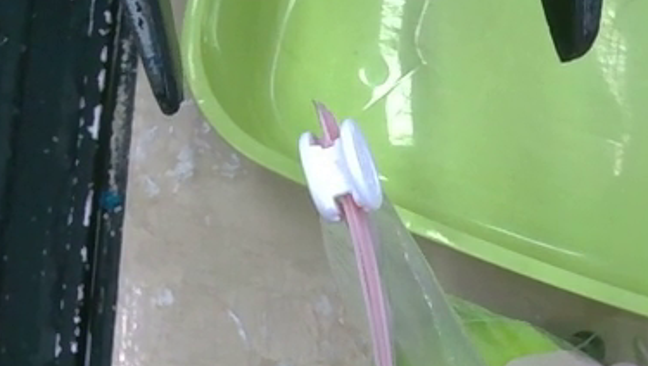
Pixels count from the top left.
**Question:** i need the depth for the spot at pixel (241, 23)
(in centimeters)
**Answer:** 37.8 centimeters

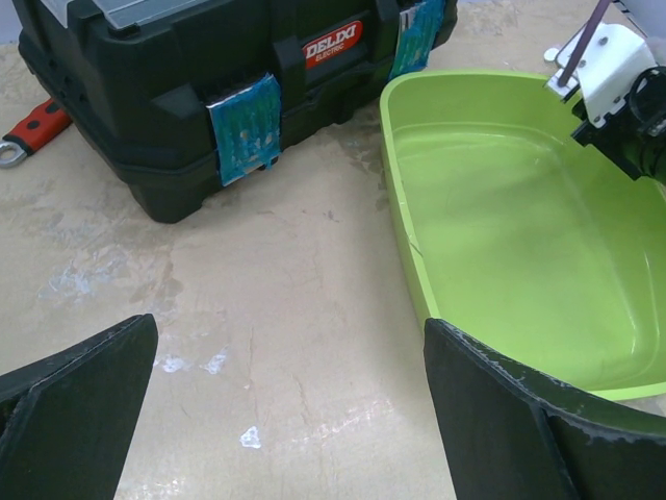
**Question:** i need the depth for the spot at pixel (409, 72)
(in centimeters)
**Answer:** 50.0 centimeters

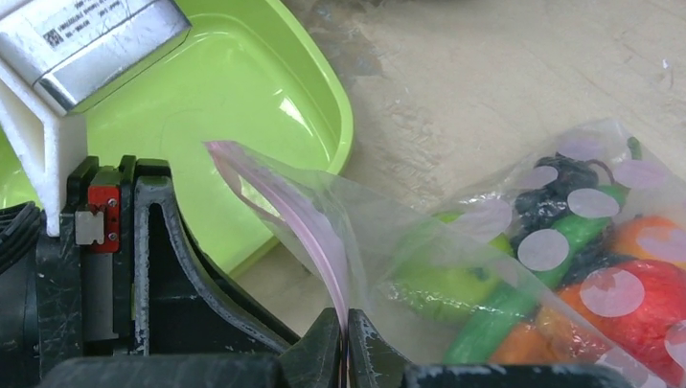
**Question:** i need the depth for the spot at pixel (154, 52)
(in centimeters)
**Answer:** 11.5 centimeters

